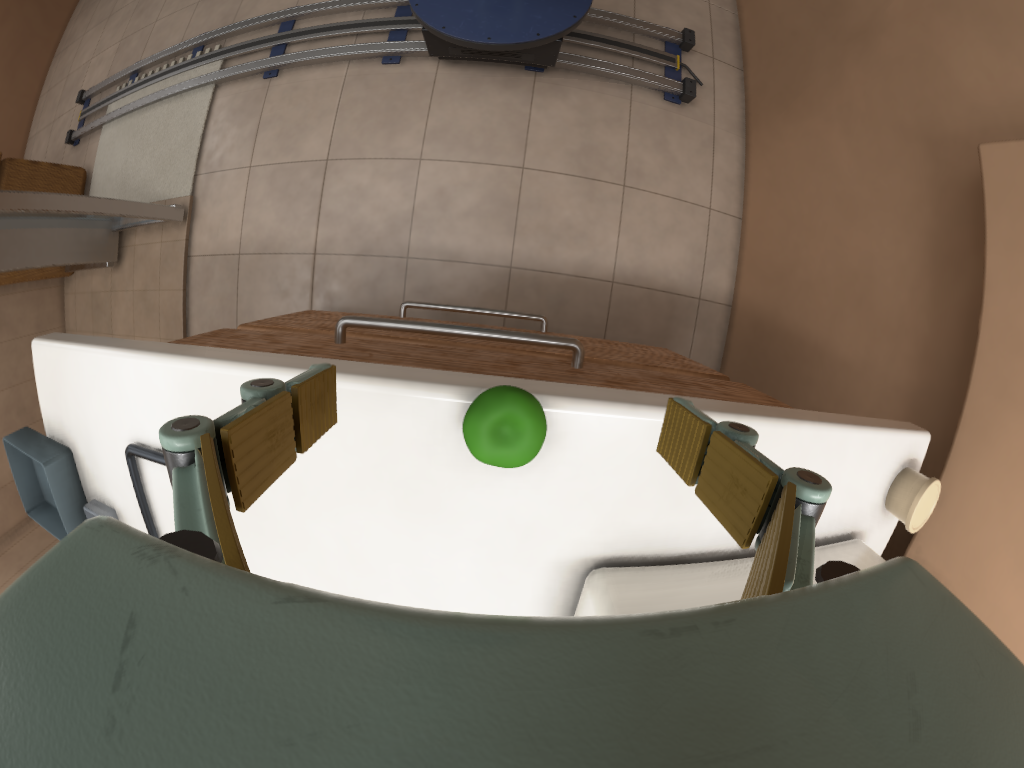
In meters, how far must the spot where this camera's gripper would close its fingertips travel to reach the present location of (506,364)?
0.361

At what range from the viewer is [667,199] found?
1.038 metres

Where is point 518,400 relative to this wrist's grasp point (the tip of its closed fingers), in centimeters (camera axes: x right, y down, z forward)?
(0.9, -0.4, 3.3)

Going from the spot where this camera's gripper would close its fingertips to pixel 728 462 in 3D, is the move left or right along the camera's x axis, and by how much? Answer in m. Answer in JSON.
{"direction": "right", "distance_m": 0.092}

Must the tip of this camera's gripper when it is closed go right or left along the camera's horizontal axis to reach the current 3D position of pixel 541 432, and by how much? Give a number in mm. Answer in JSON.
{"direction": "right", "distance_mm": 23}

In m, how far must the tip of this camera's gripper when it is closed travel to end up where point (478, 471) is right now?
0.094

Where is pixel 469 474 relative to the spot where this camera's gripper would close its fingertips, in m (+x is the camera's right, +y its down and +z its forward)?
(-0.026, 0.052, 0.078)

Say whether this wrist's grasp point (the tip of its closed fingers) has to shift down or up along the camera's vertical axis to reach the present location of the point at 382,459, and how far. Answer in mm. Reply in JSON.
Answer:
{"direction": "down", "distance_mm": 42}

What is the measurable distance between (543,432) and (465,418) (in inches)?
1.95

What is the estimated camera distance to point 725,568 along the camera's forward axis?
293 millimetres

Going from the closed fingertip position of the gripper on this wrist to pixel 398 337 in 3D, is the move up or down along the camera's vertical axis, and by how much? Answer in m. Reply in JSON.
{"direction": "up", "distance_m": 0.098}

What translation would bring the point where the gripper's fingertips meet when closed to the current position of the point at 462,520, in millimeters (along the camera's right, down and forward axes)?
(-33, 92, 88)

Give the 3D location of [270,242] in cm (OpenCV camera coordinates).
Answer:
(-76.3, -44.7, 101.6)

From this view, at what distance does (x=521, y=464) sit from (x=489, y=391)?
0.051 m

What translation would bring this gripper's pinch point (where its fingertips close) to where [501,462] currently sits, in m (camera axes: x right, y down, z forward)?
(-0.002, 0.035, 0.041)

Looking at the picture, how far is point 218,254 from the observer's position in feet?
3.311

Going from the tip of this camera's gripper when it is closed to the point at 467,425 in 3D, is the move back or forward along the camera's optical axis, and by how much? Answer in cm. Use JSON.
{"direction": "forward", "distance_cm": 3.7}

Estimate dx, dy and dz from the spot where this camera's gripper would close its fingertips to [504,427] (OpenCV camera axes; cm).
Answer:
(0.0, 1.3, 3.9)

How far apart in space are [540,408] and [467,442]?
0.166 ft

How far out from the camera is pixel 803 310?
78.8cm
